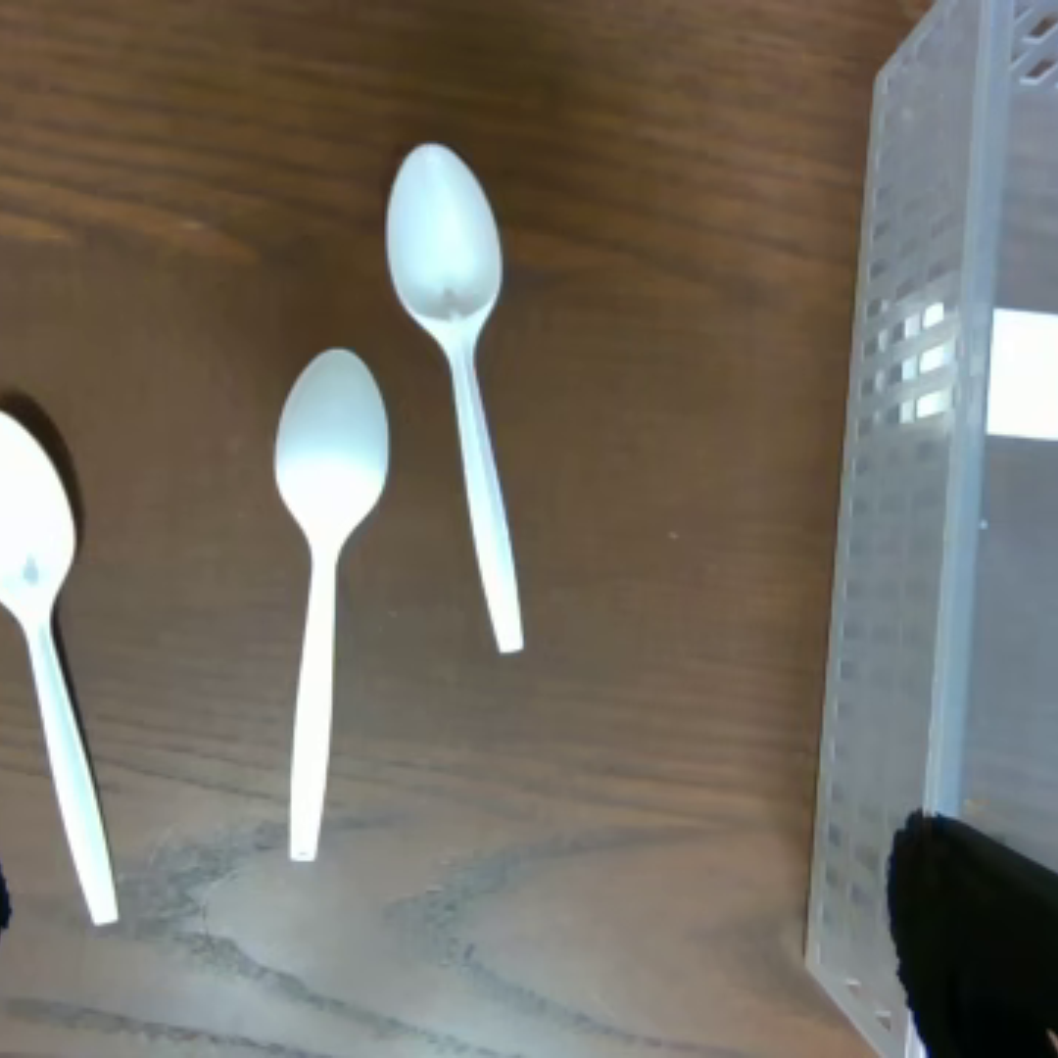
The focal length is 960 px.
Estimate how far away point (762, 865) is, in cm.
32.4
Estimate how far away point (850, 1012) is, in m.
0.30
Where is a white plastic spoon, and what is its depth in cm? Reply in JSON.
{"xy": [330, 436], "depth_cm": 31.7}
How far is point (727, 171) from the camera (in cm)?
33.5
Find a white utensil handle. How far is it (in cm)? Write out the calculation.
Pixel: (69, 768)
Endpoints: (33, 623), (108, 920)
Size in the image = √((108 - 33)² + (920 - 623)²) = 306 px
Real size ≈ 10.0 cm
Depth = focal length · real size / size in the image = 960 · 10.0 / 306 = 31.4 cm
